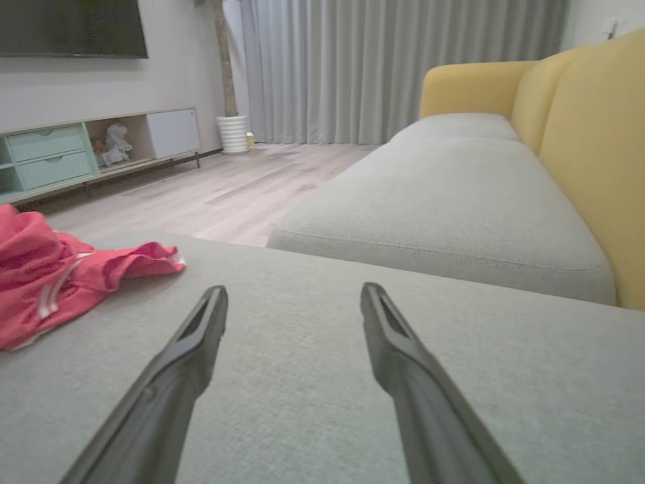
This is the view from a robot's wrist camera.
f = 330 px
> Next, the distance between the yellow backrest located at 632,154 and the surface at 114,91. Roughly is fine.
Approx. 3.0 meters
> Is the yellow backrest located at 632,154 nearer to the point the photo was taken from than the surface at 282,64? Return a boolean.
True
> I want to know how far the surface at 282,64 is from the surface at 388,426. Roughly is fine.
Approx. 4.2 meters
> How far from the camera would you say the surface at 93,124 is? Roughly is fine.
Approx. 2.3 meters
